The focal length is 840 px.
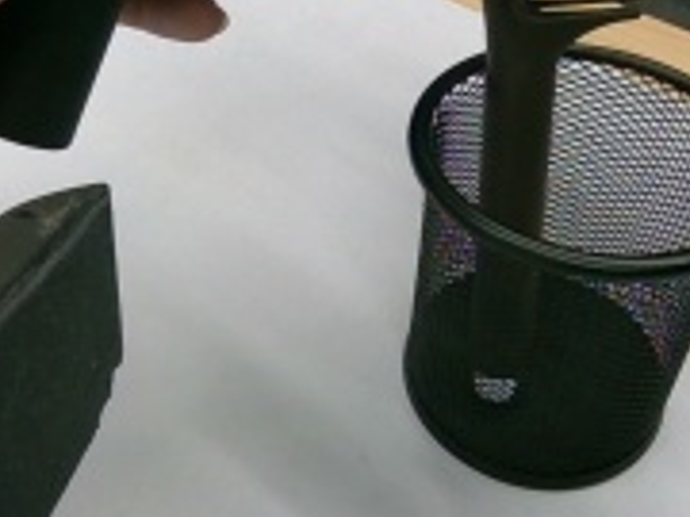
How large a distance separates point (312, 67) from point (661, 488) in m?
0.24

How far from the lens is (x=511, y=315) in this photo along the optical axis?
20.0 centimetres

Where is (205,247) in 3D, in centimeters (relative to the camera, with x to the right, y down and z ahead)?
(-5.2, -0.5, 31.3)

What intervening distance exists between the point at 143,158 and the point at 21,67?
0.620 ft

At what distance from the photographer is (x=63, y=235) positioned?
0.268ft

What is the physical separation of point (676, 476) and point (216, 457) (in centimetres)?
13.6

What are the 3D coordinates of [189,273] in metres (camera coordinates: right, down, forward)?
(-0.056, 0.005, 0.304)

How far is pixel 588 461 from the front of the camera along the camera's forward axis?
241 millimetres

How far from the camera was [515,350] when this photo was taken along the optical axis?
0.21 metres

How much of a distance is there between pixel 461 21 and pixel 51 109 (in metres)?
0.30

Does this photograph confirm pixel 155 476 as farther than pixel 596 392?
Yes

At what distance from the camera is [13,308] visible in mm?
71

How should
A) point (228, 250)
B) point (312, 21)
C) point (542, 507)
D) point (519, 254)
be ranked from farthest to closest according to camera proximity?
1. point (312, 21)
2. point (228, 250)
3. point (542, 507)
4. point (519, 254)

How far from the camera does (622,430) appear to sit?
23.4cm

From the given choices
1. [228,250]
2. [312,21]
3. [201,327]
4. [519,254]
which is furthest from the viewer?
[312,21]

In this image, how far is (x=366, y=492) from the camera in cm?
24.7

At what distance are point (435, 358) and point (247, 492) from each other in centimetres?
6.6

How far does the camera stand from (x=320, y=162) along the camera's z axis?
1.140ft

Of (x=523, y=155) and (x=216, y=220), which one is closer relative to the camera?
(x=523, y=155)

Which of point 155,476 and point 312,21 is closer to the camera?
point 155,476

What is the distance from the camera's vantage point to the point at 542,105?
214 mm

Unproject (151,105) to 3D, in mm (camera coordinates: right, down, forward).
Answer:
(-87, -70, 375)

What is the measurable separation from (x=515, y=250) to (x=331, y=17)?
0.28 m
